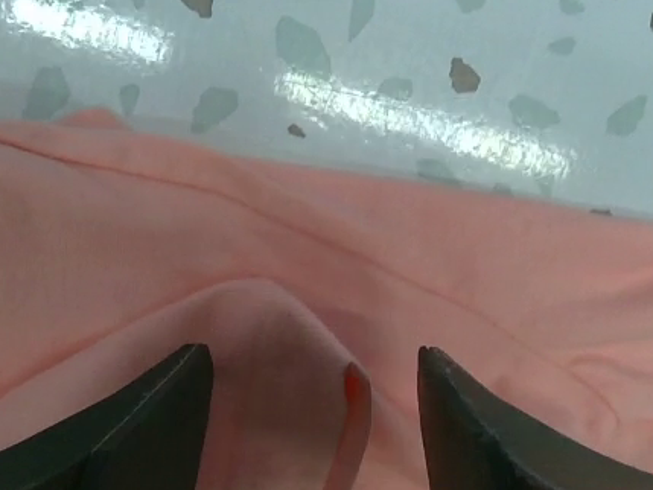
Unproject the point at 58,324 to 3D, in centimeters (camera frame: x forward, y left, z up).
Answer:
(15.2, 6.8, -2.0)

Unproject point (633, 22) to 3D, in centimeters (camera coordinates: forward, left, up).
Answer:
(17.9, -9.4, 6.8)

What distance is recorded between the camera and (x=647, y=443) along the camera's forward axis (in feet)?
0.647

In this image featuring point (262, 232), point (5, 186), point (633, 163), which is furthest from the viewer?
point (633, 163)

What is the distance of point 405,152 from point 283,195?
0.130 ft

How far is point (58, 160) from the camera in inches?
5.96

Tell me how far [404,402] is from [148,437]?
95mm

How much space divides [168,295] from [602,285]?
132 millimetres

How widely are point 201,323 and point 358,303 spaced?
1.78 inches

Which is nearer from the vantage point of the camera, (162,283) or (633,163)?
(162,283)

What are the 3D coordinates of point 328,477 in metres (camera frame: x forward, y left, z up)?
(0.167, 0.000, -0.066)

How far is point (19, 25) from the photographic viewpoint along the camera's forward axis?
0.156 metres

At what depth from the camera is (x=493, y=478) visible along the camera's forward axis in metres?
0.076

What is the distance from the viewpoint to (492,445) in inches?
3.28

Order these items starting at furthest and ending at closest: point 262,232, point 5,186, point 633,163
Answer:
1. point 633,163
2. point 262,232
3. point 5,186

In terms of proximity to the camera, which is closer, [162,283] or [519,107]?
[162,283]

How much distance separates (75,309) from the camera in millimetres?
152

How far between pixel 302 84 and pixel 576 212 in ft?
0.307

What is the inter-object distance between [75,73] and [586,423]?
187mm

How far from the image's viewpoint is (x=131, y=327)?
15.4 cm

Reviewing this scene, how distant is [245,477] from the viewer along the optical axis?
0.531 ft

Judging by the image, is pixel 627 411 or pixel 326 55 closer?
pixel 326 55

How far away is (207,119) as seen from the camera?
0.167 m
